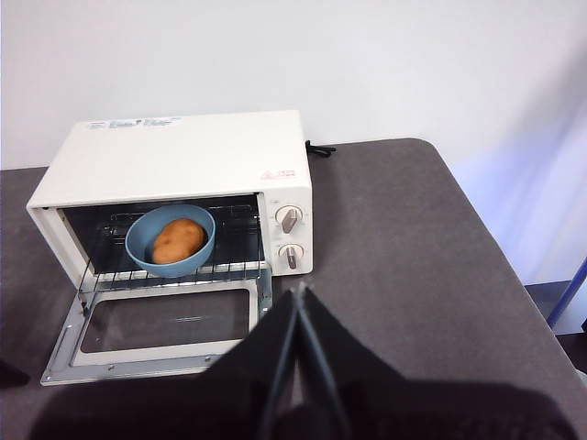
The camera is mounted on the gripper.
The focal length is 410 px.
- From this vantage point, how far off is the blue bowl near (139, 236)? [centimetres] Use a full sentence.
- The blue bowl near (139, 236) sits 57 centimetres from the camera.
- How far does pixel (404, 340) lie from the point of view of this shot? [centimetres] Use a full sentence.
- The photo places pixel (404, 340) at a depth of 59 centimetres.
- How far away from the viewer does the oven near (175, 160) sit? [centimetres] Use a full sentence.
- The camera sees the oven near (175, 160) at a depth of 58 centimetres.
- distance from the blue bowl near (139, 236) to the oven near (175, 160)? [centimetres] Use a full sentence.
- The vector from the blue bowl near (139, 236) to the oven near (175, 160) has a length of 12 centimetres.
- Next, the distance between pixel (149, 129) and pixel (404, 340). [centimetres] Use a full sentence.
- Pixel (149, 129) and pixel (404, 340) sit about 50 centimetres from each other.
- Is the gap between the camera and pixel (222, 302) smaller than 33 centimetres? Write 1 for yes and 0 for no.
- 0
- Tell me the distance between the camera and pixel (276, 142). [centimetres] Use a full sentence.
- Pixel (276, 142) is at a depth of 61 centimetres.
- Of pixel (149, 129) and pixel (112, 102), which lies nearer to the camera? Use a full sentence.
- Of pixel (149, 129) and pixel (112, 102), the lower depth value goes to pixel (149, 129).
